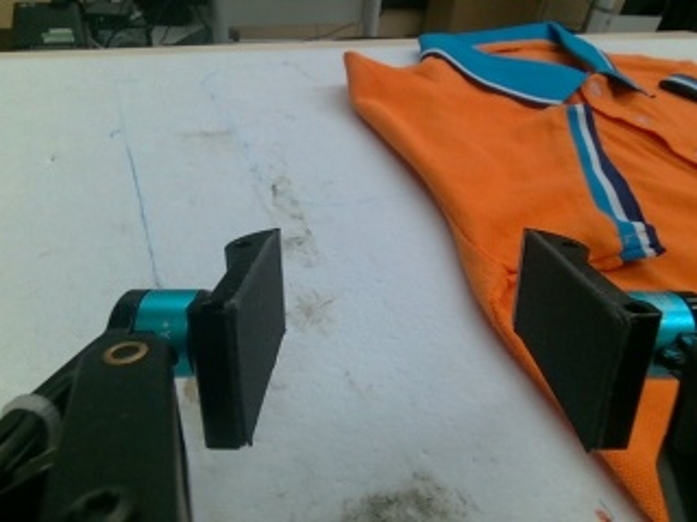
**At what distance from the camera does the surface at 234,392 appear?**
About 7.5 centimetres

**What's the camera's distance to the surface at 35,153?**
About 22.4 centimetres

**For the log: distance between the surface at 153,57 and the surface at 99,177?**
About 15.5 centimetres

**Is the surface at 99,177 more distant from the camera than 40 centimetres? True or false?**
False

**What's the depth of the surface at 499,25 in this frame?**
About 228.1 centimetres

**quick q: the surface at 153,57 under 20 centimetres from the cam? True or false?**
False

